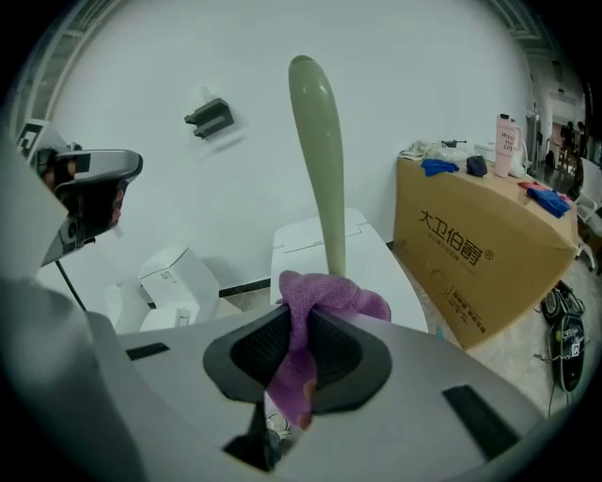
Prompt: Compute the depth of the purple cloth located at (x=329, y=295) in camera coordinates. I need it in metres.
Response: 0.106

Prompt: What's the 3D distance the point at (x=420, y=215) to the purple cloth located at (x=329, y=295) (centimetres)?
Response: 70.4

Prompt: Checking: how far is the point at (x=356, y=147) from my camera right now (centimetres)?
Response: 55.2

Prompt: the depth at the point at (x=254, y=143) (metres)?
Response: 0.502

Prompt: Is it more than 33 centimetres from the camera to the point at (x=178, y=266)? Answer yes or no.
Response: Yes.

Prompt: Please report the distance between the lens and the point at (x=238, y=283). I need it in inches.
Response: 35.9

